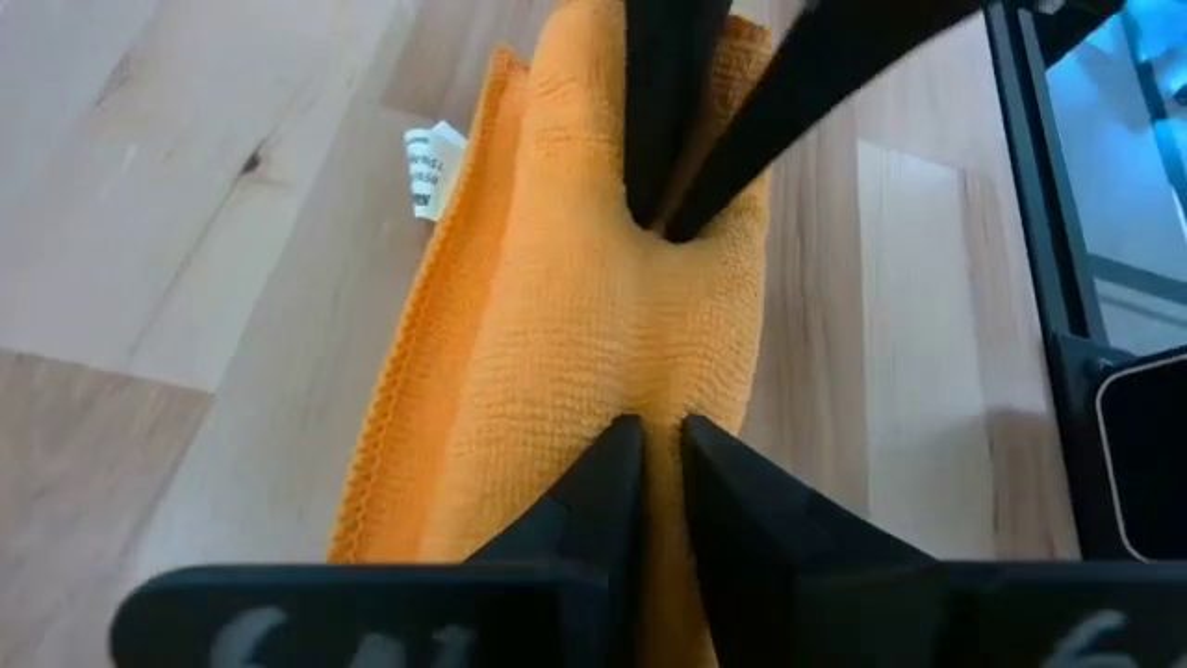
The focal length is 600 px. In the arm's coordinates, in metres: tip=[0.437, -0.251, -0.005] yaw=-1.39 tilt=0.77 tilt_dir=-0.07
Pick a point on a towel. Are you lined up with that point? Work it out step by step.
Towel: at (579, 323)
Where the gripper would land if lowered vertically: (654, 445)
Error right in the image ≈ -0.016 m
Error up in the image ≈ 0.019 m
Image right, in the arm's axes = (cos(yaw), sin(yaw)) = (cos(-1.39), sin(-1.39)) = (0.180, -0.984)
Image up, in the arm's axes = (-sin(yaw), cos(yaw)) = (0.984, 0.180)
Move = error right · image right + error up · image up = -0.016 · (0.180, -0.984) + 0.019 · (0.984, 0.180) = (0.016, 0.019) m
Target = tip + move = (0.437, -0.251) + (0.016, 0.019) = (0.453, -0.232) m
Distance to move = √(0.016² + 0.019²) = 0.025 m
Lined up (within 0.02 m)? 0.025 ≥ 0.02, so no
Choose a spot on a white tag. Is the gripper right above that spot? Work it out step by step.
White tag: at (434, 145)
Where the gripper would land if lowered vertically: (654, 445)
Error right in the image ≈ -0.044 m
Error up in the image ≈ 0.057 m
Image right, in the arm's axes = (cos(yaw), sin(yaw)) = (cos(-1.39), sin(-1.39)) = (0.180, -0.984)
Image up, in the arm's axes = (-sin(yaw), cos(yaw)) = (0.984, 0.180)
Move = error right · image right + error up · image up = -0.044 · (0.180, -0.984) + 0.057 · (0.984, 0.180) = (0.048, 0.054) m
Target = tip + move = (0.437, -0.251) + (0.048, 0.054) = (0.485, -0.197) m
Distance to move = √(0.048² + 0.054²) = 0.072 m
Lined up (within 0.02 m)? 0.072 ≥ 0.02, so no
